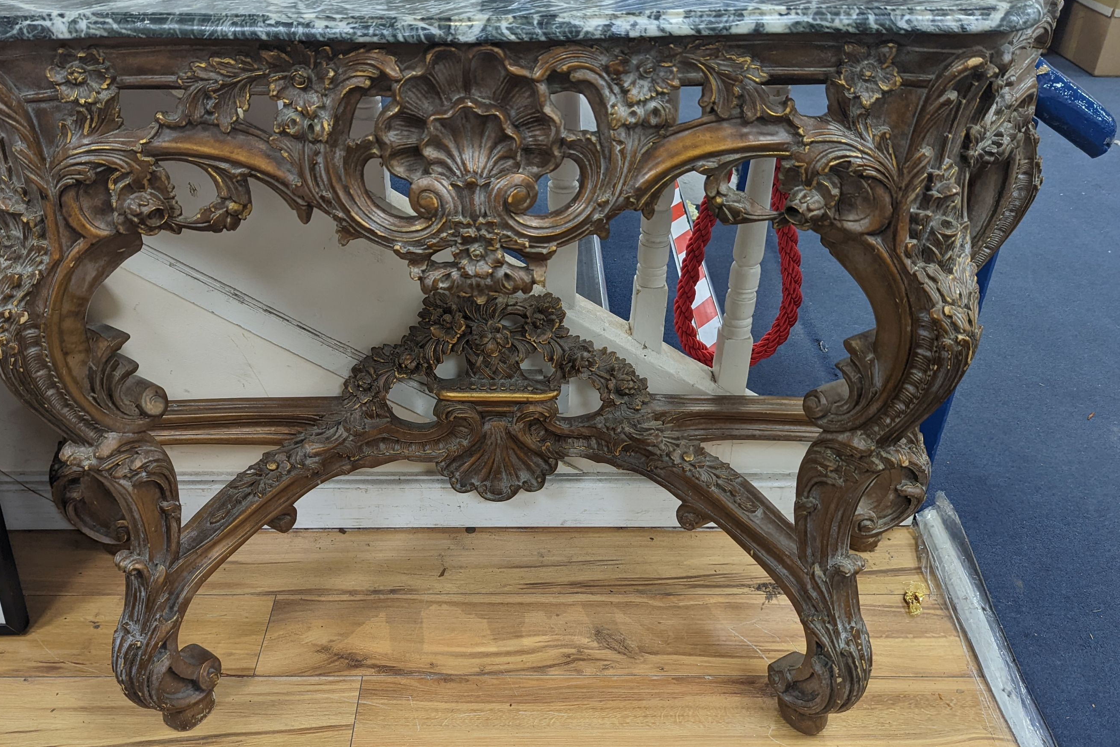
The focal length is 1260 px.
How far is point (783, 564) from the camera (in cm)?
165.9
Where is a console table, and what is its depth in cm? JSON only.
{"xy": [472, 206], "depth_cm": 132.6}
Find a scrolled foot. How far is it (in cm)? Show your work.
Pixel: (804, 691)
Opposite edges: (794, 652), (816, 734)
Apparent size = √((816 − 794)² + (734 − 652)²) = 85 px
Actual size ≈ 11.3 cm
Depth = focal length × actual size ÷ apparent size = 1260 × 11.3 ÷ 85 = 167.5 cm
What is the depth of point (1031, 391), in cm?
229.8
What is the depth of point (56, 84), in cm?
132.0
